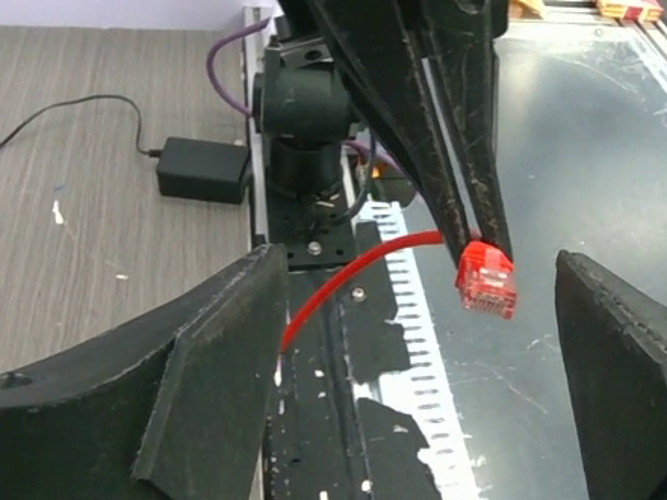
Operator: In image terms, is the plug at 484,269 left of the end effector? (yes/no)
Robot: no
